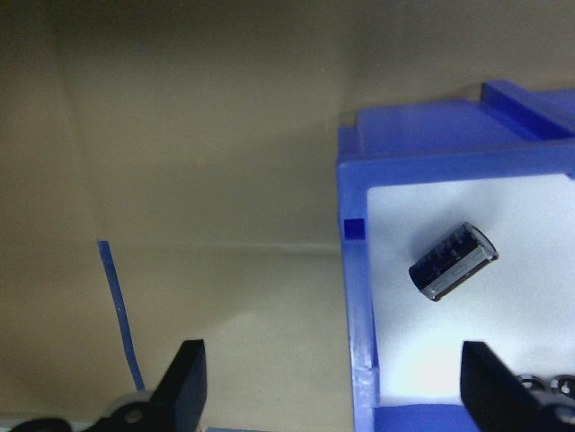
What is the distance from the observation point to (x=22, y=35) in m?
0.275

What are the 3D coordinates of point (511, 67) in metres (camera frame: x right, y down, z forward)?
(0.141, -0.095, 0.265)

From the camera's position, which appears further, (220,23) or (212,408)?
(212,408)

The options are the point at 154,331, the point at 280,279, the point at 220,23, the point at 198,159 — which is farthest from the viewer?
the point at 154,331

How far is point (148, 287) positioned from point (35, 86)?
17.5cm

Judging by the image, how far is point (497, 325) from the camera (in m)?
0.314

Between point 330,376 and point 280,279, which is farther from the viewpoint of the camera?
point 330,376

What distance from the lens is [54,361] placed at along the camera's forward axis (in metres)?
0.410

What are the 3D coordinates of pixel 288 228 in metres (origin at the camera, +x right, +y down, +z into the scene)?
(-0.002, 0.009, 0.319)

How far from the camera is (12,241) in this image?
35.1 cm

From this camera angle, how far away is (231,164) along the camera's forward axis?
303 mm

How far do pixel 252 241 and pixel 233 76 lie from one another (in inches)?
4.88

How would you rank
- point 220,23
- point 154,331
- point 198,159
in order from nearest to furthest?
point 220,23
point 198,159
point 154,331

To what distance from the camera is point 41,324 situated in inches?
15.34

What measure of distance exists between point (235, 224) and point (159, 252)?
0.071m

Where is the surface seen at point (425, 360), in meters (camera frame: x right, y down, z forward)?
(0.109, 0.117, 0.337)

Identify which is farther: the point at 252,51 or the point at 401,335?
the point at 401,335

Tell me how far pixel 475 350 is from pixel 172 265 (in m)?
0.266

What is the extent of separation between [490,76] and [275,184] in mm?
160

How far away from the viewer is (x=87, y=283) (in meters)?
0.362

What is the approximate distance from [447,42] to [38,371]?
18.50 inches

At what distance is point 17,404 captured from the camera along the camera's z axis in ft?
1.462

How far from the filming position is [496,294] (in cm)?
30.3
